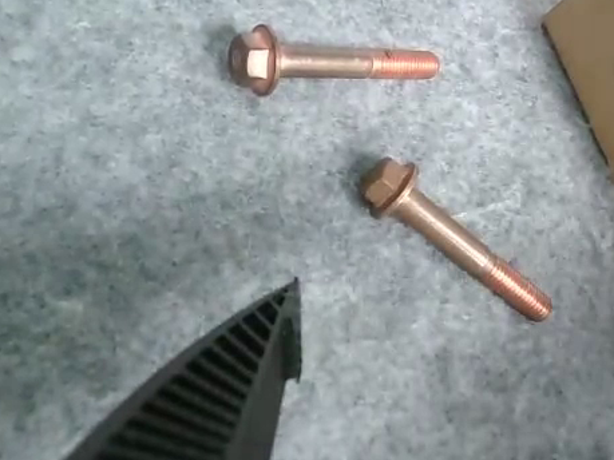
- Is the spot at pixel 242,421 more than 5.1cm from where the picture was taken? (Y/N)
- Y
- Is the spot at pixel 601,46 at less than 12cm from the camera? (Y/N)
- N
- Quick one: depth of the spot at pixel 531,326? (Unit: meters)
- roughly 0.198m
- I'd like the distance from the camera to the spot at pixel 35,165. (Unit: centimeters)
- roughly 15.6cm
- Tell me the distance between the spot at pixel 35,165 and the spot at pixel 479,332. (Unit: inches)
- roughly 5.4in
